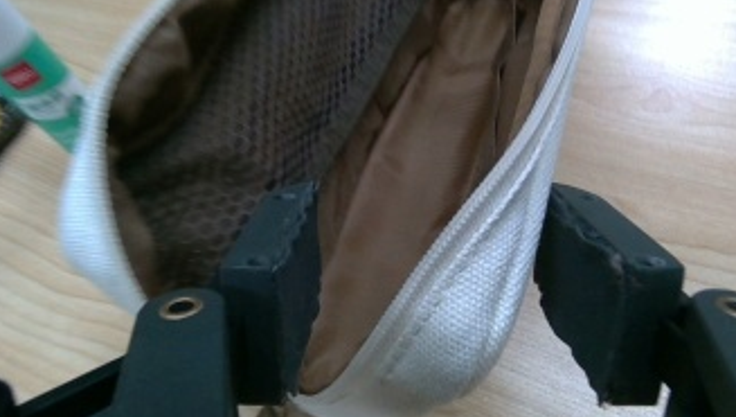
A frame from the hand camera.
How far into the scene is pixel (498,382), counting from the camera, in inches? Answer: 6.4 inches.
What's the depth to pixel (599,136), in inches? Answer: 8.0 inches.
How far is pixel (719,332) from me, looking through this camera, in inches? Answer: 2.3 inches.
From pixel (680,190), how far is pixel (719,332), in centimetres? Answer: 15.0 centimetres.
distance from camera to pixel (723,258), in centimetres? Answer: 17.0 centimetres.
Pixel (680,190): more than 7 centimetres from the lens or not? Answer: Yes.
